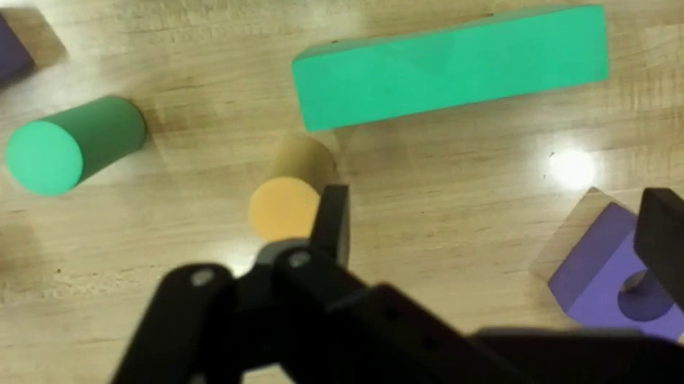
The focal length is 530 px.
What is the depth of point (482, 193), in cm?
35.0
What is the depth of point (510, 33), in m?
0.25
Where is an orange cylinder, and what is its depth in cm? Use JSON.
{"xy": [284, 206], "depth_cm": 26.3}
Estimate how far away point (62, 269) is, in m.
0.35
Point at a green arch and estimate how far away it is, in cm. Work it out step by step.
Position in the image: (448, 66)
Edge pixels: (297, 92), (606, 37)
Span in the image = sqrt((606 - 297)^2 + (92 - 37)^2) = 314 px
Real span: about 15.0 cm
Depth = focal length * real span / span in the image = 530 * 15.0 / 314 = 25.3 cm
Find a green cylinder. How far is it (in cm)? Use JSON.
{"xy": [73, 146], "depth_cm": 25.8}
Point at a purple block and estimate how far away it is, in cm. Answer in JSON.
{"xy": [600, 289], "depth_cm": 32.9}
